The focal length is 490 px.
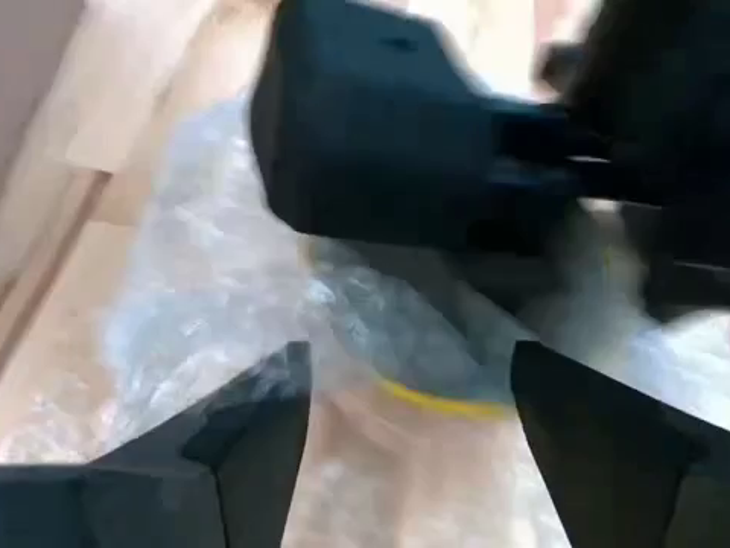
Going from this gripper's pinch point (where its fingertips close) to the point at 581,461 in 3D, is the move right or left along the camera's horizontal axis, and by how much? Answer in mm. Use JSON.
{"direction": "right", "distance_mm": 23}

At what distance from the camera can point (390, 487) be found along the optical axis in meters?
0.181

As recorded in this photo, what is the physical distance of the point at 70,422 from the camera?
0.201 metres

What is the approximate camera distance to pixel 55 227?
24.5 cm

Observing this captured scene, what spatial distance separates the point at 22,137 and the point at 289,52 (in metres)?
0.249

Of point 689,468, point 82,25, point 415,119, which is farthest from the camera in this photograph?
point 82,25

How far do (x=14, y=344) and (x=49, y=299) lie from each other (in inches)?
0.94

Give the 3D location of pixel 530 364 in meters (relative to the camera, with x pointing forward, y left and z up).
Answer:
(0.096, -0.033, -0.018)

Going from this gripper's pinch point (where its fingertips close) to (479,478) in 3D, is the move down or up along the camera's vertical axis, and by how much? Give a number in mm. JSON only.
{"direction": "down", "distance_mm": 58}

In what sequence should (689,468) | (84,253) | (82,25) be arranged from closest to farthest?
(689,468), (84,253), (82,25)

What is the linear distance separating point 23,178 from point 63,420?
0.135m

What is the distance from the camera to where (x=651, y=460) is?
2.43 inches

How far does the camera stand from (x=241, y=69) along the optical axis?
31.6 cm

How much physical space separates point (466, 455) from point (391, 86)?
0.478ft

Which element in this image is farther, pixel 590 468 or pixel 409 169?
pixel 409 169

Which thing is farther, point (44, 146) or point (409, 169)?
point (44, 146)

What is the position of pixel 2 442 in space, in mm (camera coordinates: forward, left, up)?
(195, 143, -67)

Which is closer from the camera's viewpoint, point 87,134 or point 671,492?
point 671,492

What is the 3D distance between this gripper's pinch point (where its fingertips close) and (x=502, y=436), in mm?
104

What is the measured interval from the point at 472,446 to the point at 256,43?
28.5 cm

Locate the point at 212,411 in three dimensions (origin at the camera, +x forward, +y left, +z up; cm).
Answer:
(7.2, 2.2, -2.0)

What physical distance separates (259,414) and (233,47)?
31.3 cm

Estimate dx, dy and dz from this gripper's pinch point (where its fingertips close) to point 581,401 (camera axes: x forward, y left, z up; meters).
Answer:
(-0.032, -0.022, 0.000)

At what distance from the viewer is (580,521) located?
0.079 metres

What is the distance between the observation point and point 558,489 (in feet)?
0.280

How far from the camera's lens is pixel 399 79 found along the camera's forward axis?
0.317 ft

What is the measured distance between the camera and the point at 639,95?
0.319 feet
